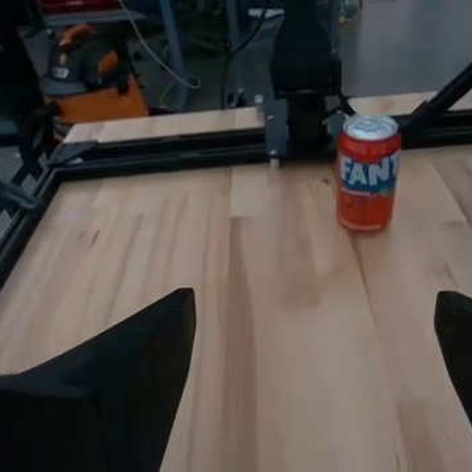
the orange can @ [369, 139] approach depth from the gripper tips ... 32.3 cm
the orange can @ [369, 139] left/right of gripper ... right
